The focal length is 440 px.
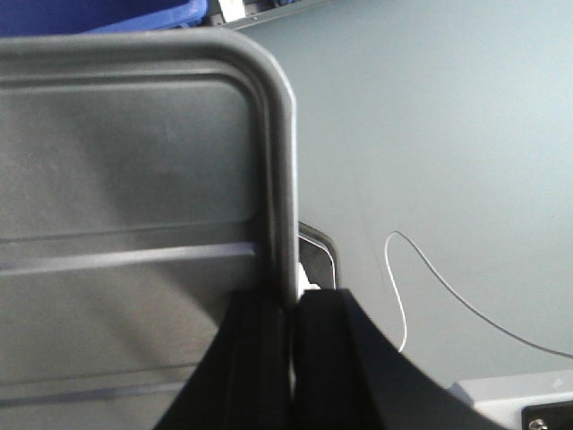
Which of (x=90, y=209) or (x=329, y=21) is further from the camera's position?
(x=329, y=21)

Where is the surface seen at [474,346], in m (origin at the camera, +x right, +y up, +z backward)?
(0.474, -0.368, -1.125)

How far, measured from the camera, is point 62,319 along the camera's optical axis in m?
0.127

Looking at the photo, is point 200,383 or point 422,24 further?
point 422,24

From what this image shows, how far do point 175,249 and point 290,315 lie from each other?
3.6 centimetres

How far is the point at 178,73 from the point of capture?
0.101 m

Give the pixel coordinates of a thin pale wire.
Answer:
(436, 274)

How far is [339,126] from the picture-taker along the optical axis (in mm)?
1009

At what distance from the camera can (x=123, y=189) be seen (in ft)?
0.370

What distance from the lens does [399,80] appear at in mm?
961

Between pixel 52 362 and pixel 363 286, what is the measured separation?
1038 millimetres

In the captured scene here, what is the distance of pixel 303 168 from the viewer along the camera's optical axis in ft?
3.812

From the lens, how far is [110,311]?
0.417 ft

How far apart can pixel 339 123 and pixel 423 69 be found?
20.9 centimetres

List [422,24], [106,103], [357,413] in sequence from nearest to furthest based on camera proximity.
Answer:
[357,413] < [106,103] < [422,24]

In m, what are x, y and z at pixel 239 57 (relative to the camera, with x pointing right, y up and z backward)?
(-0.010, 0.031, -0.097)

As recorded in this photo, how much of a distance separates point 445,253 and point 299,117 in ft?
1.586

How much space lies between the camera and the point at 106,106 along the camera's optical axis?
0.103 m
